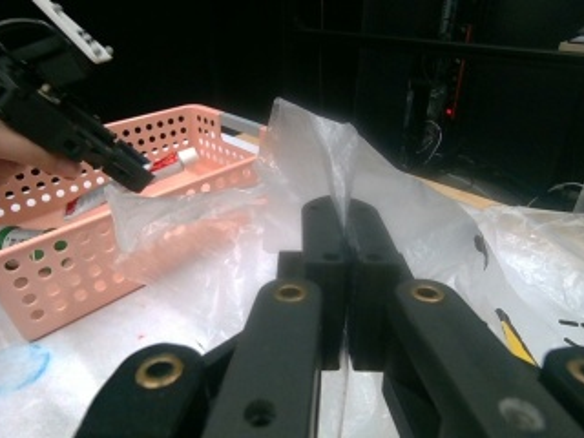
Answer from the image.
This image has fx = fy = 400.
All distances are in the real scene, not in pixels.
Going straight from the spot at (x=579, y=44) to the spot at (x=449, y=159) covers 999 millimeters.
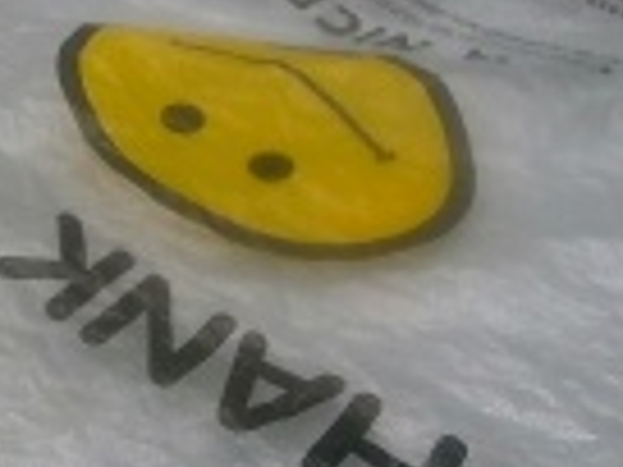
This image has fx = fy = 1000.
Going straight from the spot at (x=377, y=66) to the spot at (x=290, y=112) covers 40 millimeters.
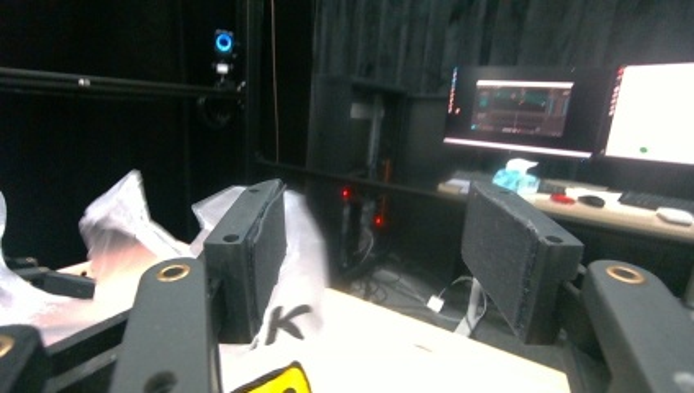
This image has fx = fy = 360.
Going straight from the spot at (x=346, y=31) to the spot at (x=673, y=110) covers 1734 millimeters.
